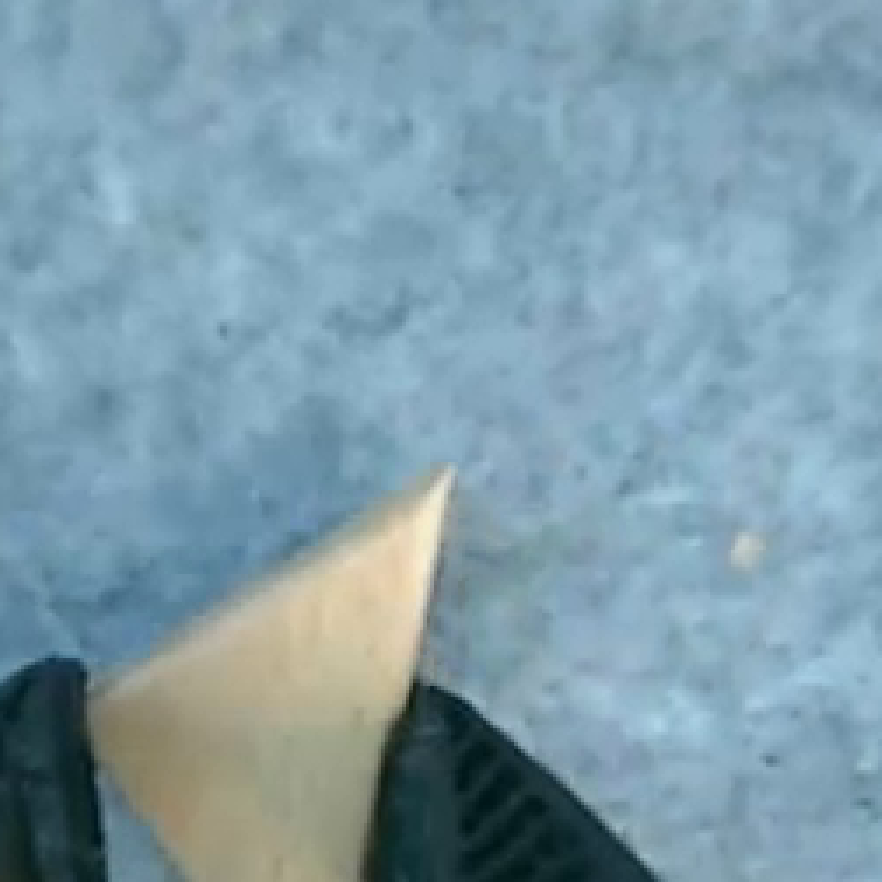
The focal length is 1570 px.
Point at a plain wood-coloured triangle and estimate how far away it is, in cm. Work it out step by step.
Location: (264, 715)
Opposite edges: (90, 709), (378, 768)
Size in pixels = √((378 - 90)² + (768 - 709)²) = 294 px
Physical size ≈ 2.2 cm
Distance from the camera = focal length · physical size / size in pixels = 1570 · 2.2 / 294 = 11.7 cm
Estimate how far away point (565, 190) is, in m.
0.11
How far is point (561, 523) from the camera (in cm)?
12.2
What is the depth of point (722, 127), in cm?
11.2
